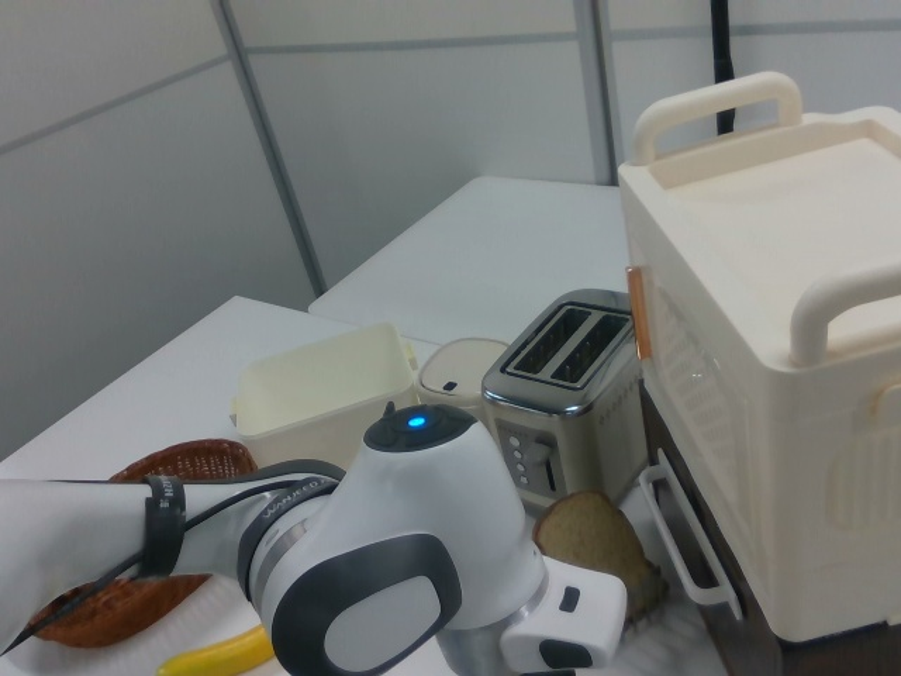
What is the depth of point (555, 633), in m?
0.533
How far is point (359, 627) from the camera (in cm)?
48.1
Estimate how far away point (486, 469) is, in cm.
51.5
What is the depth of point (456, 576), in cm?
51.6
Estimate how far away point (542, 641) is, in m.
0.535
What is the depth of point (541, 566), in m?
0.560
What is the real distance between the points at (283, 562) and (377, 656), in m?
0.077
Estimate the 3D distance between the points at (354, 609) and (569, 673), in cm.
19.4
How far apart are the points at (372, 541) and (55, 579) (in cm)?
17.9
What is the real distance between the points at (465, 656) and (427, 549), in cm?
10.1
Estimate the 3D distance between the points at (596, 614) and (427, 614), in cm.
11.6
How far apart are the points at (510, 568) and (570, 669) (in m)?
0.114
